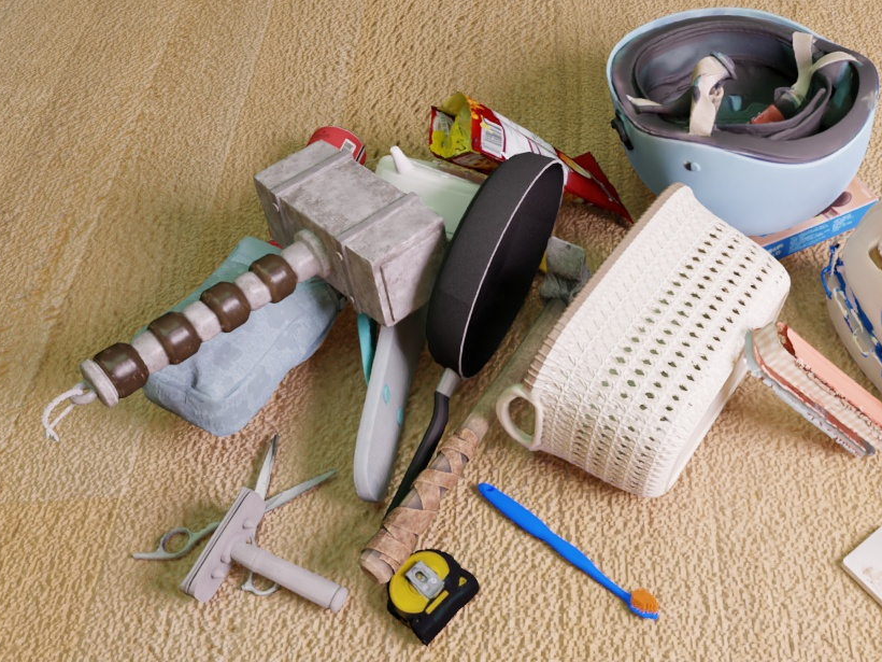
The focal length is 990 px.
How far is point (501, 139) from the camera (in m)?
0.94
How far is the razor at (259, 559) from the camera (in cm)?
76.4
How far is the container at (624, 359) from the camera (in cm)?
80.5
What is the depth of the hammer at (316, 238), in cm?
77.7
